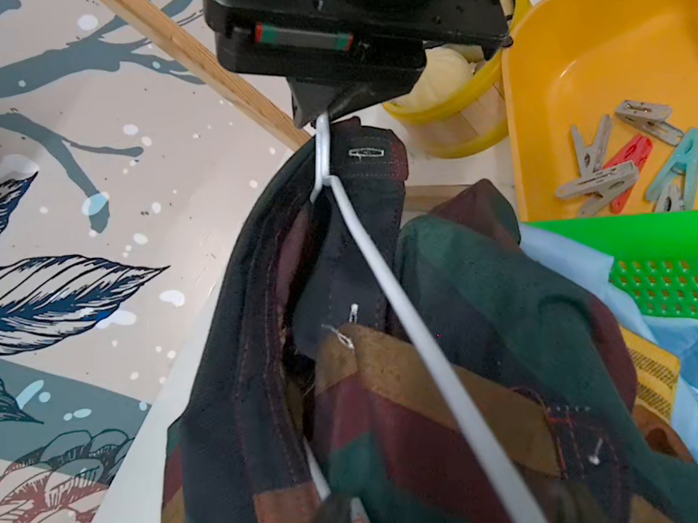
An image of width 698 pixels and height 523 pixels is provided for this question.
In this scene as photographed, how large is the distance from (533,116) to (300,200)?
0.805 ft

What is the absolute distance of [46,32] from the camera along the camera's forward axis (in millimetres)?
602

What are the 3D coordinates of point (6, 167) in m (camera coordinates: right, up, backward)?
(-0.336, 0.093, -0.601)

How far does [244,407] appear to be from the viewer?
0.20 metres

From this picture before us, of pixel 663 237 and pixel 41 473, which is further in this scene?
pixel 41 473

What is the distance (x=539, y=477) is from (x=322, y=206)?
0.431 feet

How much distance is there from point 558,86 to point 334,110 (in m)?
0.29

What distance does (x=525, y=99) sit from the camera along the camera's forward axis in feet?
1.29

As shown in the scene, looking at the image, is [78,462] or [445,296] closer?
[445,296]

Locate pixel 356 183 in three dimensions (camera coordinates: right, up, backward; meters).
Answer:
(0.005, 0.032, -0.227)

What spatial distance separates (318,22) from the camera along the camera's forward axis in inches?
6.29

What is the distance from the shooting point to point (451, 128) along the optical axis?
450mm

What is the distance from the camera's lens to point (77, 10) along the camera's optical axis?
0.61 metres

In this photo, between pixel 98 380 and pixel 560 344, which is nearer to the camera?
pixel 560 344

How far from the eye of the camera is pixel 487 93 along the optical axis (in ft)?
1.38

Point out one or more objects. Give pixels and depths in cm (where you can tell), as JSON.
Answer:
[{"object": "dark check shirt", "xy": [256, 387], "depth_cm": 20.1}, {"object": "white hanger", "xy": [420, 337]}, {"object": "yellow tray", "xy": [671, 29], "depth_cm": 36.8}]

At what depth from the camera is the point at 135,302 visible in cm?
68.4

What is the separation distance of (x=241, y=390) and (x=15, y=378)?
527mm
